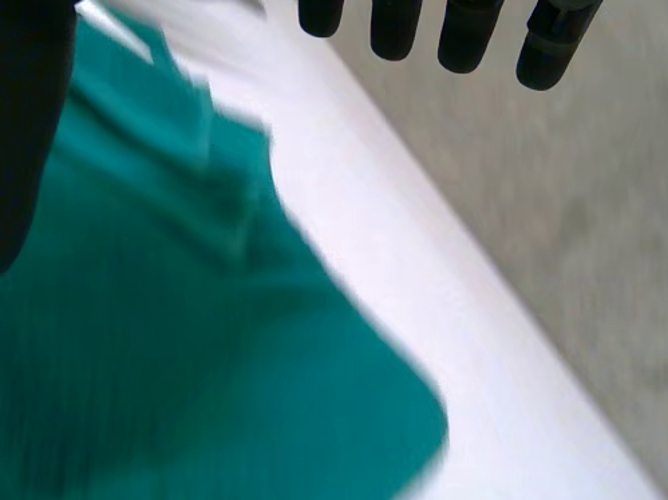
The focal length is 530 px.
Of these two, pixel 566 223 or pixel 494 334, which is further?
pixel 566 223

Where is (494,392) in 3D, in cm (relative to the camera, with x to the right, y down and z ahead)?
(11.8, 10.5, 40.0)

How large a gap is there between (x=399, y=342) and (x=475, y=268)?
0.287 m

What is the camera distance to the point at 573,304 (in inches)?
24.36

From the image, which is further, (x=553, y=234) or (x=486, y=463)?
(x=553, y=234)

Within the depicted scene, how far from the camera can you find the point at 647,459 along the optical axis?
1.888 ft

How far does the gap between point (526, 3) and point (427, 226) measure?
1.073ft

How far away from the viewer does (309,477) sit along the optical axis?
8.05 inches

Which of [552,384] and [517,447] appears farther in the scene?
[552,384]

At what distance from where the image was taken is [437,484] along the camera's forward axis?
0.881ft

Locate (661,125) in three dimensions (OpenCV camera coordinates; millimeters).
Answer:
(346, -133, 579)

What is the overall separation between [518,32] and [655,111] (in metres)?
0.183

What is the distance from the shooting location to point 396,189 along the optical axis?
0.558 metres

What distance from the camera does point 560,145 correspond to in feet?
2.075

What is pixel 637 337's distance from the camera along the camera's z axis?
1.917 ft

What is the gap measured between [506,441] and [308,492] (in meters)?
0.206

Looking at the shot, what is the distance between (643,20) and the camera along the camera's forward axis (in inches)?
23.26

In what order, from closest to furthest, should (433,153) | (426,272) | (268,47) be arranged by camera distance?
(426,272) → (268,47) → (433,153)

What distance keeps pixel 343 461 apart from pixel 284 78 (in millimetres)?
399

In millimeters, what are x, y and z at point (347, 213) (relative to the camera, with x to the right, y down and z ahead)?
(10, -29, 412)

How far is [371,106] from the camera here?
2.429 feet

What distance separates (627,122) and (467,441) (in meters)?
0.446

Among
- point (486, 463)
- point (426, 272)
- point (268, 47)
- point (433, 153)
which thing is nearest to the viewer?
point (486, 463)
